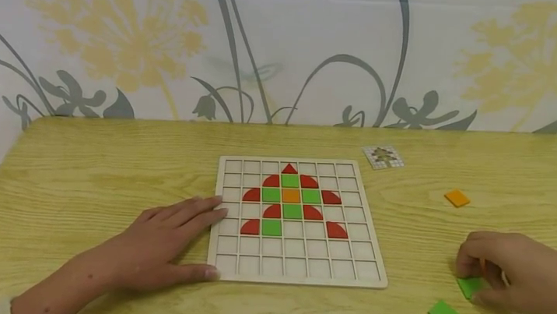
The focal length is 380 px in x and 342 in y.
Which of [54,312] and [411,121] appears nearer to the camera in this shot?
[54,312]

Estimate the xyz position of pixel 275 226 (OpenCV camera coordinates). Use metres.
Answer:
(-0.005, 0.106, 0.534)

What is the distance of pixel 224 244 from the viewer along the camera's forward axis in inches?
20.02

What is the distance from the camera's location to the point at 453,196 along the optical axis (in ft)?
1.963

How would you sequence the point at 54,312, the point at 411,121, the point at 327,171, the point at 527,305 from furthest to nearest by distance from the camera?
the point at 411,121
the point at 327,171
the point at 527,305
the point at 54,312

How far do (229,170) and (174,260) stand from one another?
6.89 inches

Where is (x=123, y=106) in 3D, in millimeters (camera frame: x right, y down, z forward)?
(-280, -100, 652)

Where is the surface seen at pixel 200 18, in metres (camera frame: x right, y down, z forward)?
(-0.106, -0.208, 0.490)

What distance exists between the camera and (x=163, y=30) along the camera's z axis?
1.656 ft

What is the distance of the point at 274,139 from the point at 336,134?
0.111m

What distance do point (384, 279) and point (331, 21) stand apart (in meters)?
0.368

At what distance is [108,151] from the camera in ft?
2.011

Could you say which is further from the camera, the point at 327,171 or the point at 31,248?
the point at 327,171

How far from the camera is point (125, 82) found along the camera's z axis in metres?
0.588

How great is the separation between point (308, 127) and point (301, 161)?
10.0 centimetres

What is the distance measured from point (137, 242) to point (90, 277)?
63 millimetres

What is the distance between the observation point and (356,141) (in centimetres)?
67.4

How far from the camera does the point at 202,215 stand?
50.5cm

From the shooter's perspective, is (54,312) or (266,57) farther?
(266,57)

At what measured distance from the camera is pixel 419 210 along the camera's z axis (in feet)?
1.907

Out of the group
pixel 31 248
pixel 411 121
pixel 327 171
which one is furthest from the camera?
pixel 411 121

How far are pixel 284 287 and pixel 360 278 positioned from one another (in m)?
0.094

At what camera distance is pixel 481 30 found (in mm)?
518
